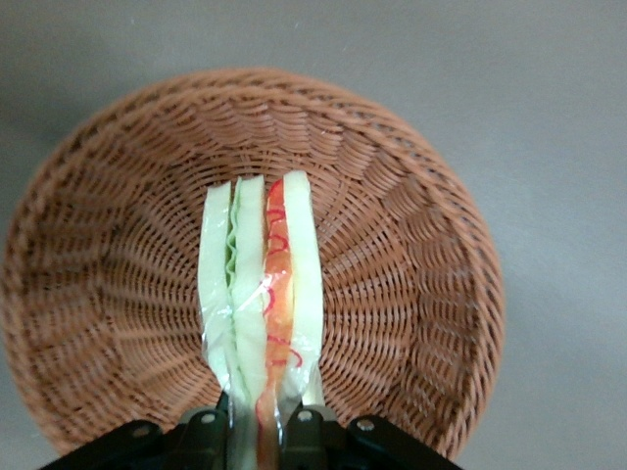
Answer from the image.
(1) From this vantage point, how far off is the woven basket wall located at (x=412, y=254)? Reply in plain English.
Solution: I'd say 24.9 centimeters.
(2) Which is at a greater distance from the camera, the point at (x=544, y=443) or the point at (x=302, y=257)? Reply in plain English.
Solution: Probably the point at (x=544, y=443).
